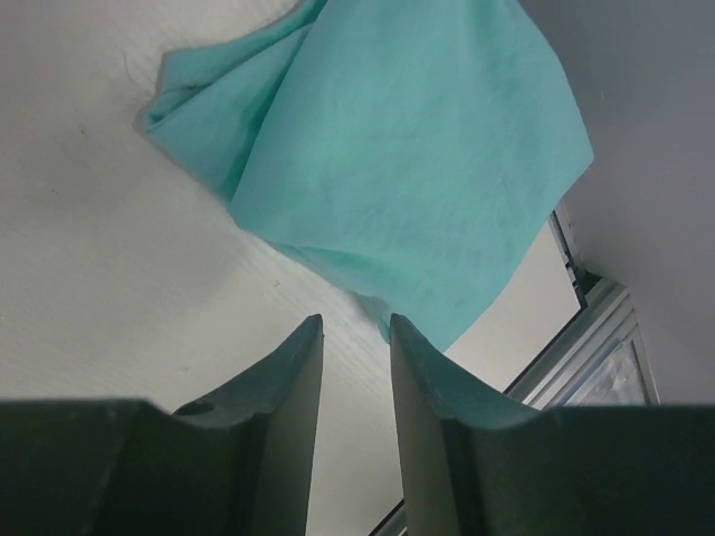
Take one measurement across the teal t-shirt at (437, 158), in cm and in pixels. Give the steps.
True size: about 18.6 cm
Edge pixels: (265, 27), (536, 234)
Size in pixels = sqrt((536 - 265)^2 + (234 - 27)^2) = 341 px
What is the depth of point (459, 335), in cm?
27.1
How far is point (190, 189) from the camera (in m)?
0.21
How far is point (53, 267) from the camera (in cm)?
19.3
